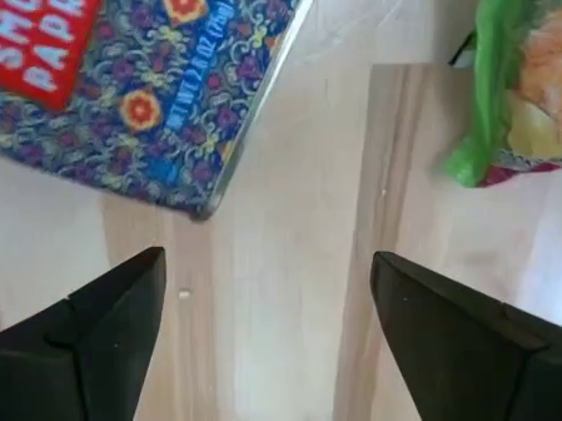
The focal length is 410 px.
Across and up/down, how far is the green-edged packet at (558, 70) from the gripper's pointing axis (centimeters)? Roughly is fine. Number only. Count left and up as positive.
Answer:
-8, 5
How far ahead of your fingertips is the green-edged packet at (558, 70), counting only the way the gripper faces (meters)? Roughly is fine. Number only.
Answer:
0.02
